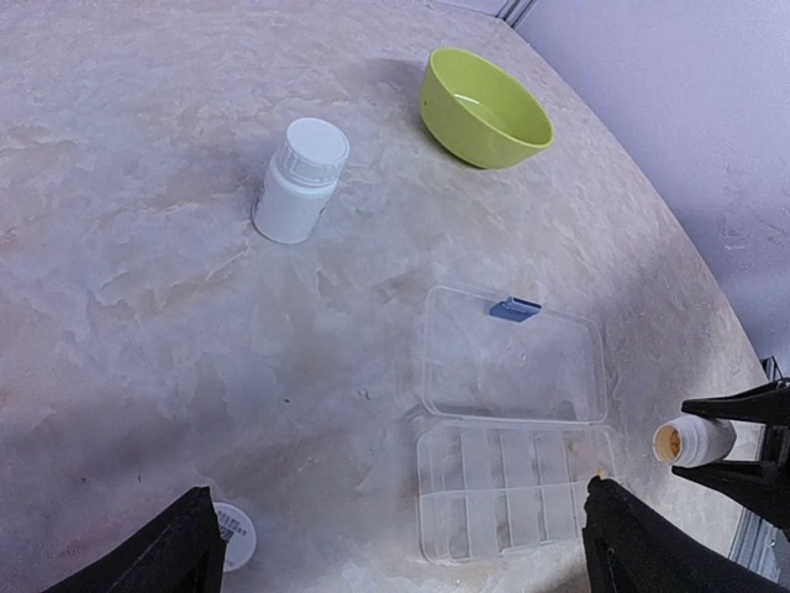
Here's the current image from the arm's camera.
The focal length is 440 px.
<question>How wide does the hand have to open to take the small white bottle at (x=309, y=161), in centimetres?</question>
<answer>Around 3.0 centimetres.</answer>
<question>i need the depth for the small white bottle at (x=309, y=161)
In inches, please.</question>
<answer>Around 6.6 inches.</answer>
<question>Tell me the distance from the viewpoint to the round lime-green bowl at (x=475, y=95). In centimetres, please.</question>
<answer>Around 34.3 centimetres.</answer>
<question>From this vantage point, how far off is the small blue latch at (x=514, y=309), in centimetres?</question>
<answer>Around 24.1 centimetres.</answer>
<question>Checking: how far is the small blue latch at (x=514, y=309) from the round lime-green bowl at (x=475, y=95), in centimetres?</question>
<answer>Around 20.7 centimetres.</answer>
